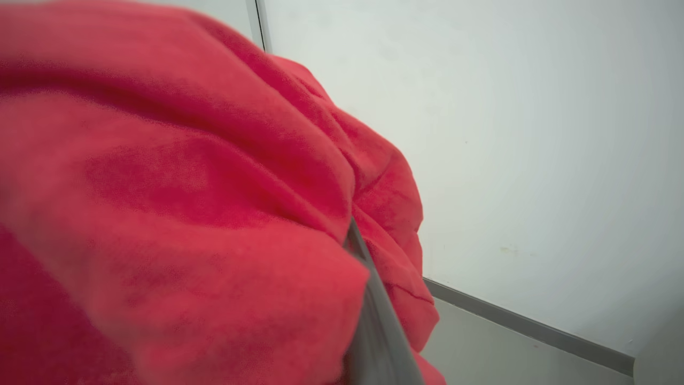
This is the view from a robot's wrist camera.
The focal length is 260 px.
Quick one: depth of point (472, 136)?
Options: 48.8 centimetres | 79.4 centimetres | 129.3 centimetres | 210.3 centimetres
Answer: 48.8 centimetres
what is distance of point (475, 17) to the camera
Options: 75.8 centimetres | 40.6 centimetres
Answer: 40.6 centimetres
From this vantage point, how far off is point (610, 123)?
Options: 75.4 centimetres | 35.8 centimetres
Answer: 35.8 centimetres
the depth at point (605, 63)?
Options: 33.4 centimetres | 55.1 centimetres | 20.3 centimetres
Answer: 33.4 centimetres
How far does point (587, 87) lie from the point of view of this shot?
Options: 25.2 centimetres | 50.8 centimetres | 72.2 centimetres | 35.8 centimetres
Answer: 35.8 centimetres
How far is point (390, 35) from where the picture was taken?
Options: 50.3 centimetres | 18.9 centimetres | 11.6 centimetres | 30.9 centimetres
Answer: 50.3 centimetres
